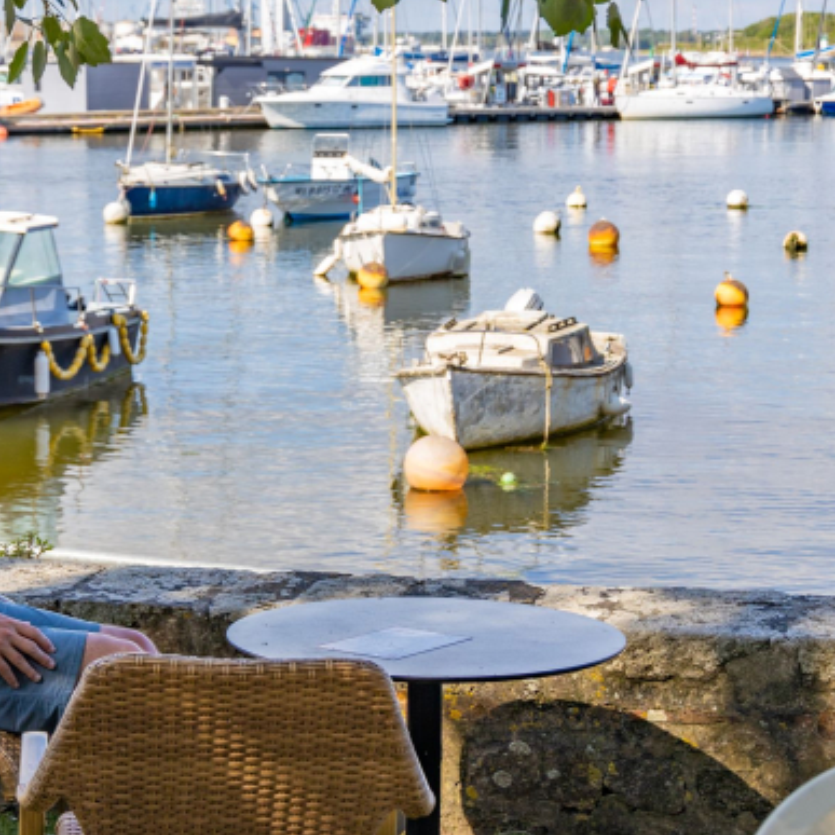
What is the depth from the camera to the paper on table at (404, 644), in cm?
399.6
